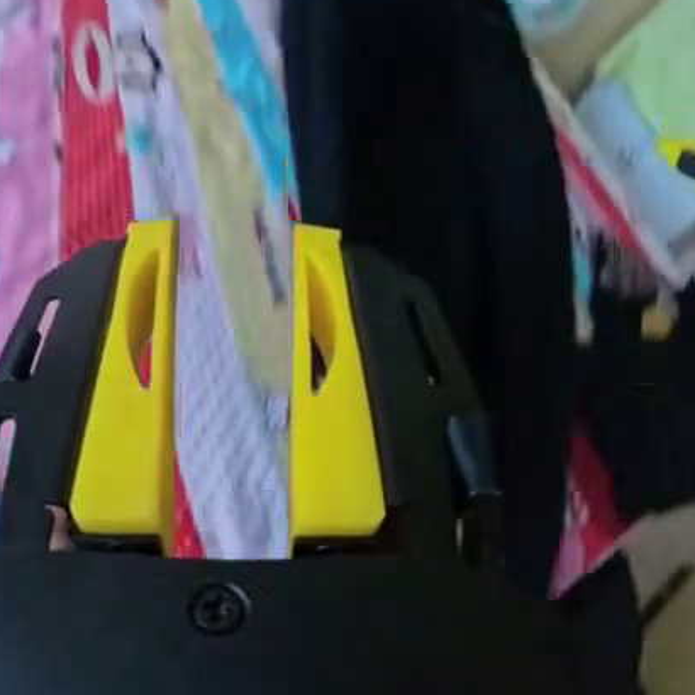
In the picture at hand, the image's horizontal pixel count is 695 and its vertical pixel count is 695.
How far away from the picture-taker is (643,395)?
2.501 ft

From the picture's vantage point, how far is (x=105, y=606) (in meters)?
0.05

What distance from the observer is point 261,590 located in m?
0.06

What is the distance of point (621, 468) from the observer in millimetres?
763

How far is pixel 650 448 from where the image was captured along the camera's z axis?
0.74 metres

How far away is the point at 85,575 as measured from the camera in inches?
2.02

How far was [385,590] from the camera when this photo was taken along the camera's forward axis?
5.8 centimetres

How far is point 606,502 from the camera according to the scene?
0.78m

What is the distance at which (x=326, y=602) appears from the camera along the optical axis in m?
0.06
